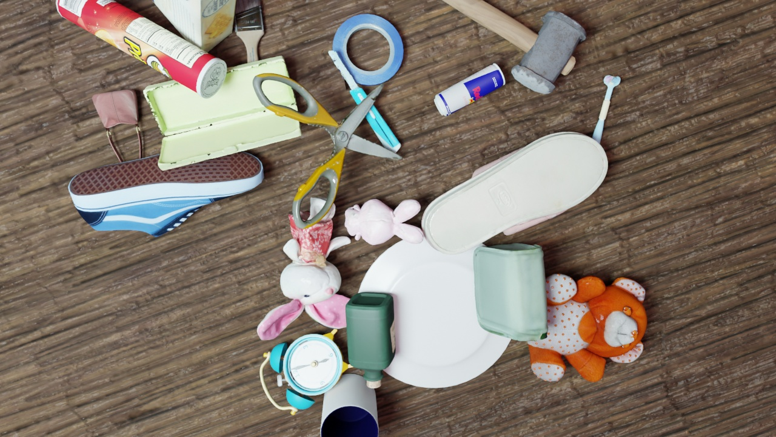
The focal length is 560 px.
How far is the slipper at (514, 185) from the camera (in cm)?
77.3
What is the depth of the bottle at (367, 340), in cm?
78.5
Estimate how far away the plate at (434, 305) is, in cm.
81.9
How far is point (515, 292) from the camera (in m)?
0.729
